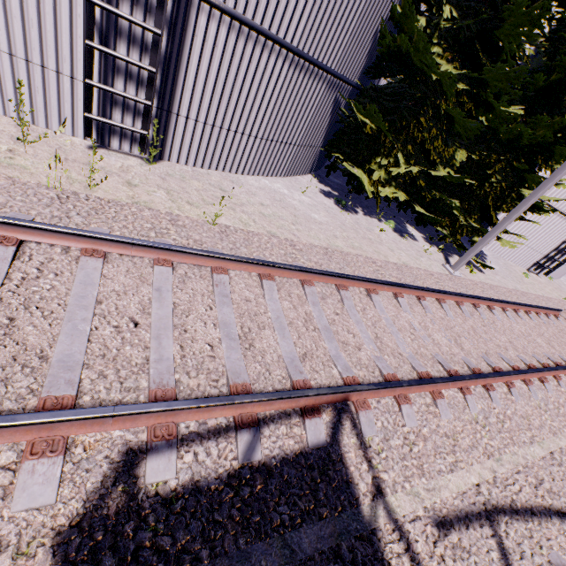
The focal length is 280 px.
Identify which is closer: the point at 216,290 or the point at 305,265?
the point at 216,290

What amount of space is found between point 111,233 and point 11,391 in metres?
2.18

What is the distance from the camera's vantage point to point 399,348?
15.7ft

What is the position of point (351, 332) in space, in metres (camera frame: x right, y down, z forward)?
(1.10, 0.79, 4.55)

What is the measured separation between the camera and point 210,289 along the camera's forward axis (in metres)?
3.86

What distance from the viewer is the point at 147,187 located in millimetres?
5102

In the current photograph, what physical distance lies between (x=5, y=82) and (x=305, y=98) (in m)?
5.62

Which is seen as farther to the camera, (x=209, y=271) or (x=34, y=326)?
(x=209, y=271)

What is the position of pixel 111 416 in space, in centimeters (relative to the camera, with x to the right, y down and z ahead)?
(-131, 102, 216)

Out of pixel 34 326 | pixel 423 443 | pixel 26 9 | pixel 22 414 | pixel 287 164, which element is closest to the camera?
pixel 22 414

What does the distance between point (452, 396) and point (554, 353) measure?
571 cm

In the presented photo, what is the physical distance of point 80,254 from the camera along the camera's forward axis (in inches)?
131

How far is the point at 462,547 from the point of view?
2930 millimetres

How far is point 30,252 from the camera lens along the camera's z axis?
3.08m

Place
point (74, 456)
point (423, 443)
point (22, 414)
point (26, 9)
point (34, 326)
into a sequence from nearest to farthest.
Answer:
1. point (22, 414)
2. point (74, 456)
3. point (34, 326)
4. point (423, 443)
5. point (26, 9)

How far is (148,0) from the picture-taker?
4258 millimetres

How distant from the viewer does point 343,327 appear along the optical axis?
4535 mm

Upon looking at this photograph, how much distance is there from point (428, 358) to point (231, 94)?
6301 millimetres

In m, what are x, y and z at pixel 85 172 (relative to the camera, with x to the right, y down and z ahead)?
(-3.25, -1.83, 4.66)

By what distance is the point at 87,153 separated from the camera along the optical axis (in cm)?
504

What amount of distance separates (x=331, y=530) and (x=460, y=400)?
307 centimetres

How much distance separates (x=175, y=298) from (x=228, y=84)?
457cm
